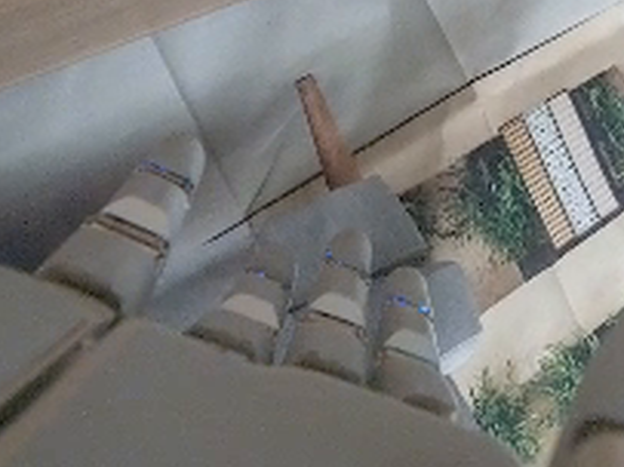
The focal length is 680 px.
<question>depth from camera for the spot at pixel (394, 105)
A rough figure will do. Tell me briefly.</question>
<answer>The spot at pixel (394, 105) is at a depth of 0.65 metres.</answer>
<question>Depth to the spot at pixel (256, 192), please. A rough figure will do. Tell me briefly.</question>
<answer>Relative to the camera, the spot at pixel (256, 192) sits at a depth of 0.66 metres.</answer>
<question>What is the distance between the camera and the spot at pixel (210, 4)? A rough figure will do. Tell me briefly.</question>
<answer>The camera sees the spot at pixel (210, 4) at a depth of 0.60 metres.</answer>
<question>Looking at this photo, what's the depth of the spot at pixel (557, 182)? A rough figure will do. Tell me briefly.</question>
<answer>From the lens, the spot at pixel (557, 182) is about 0.65 metres away.</answer>
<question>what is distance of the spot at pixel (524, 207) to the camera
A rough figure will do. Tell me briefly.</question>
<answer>From where the picture was taken, the spot at pixel (524, 207) is about 0.64 metres away.</answer>
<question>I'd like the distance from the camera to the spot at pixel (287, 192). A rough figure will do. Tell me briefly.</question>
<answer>The distance between the lens and the spot at pixel (287, 192) is 0.65 metres.</answer>
